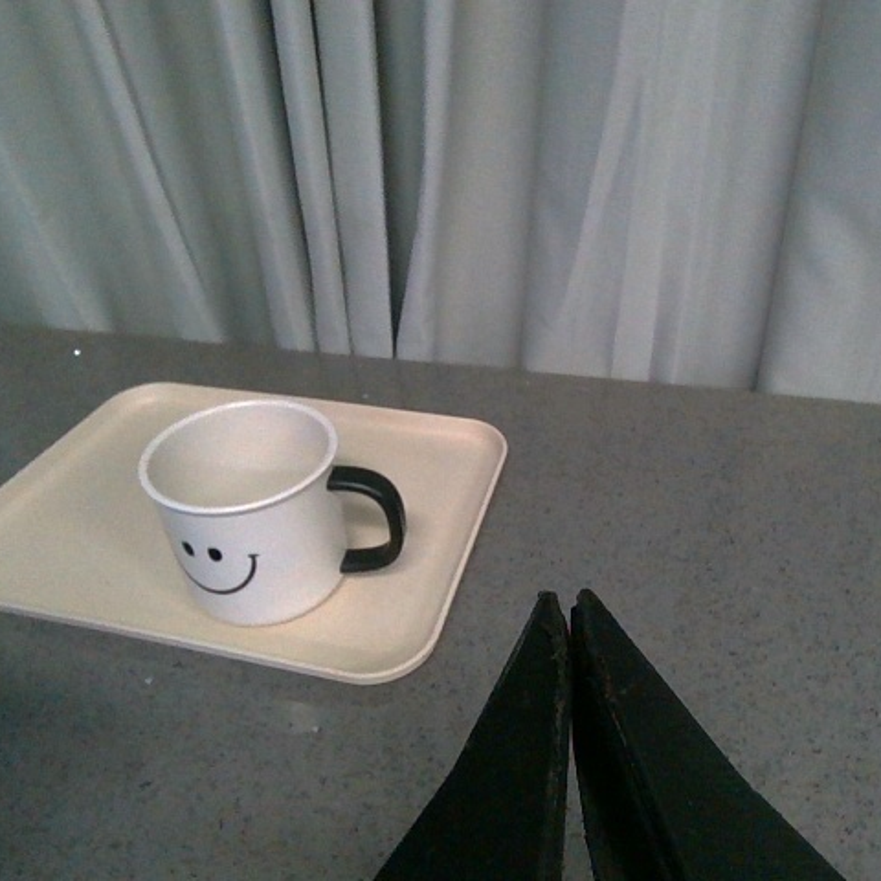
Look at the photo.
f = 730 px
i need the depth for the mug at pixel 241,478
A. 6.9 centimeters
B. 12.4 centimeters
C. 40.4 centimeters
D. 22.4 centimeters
C. 40.4 centimeters

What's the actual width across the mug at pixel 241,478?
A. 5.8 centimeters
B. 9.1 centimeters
B. 9.1 centimeters

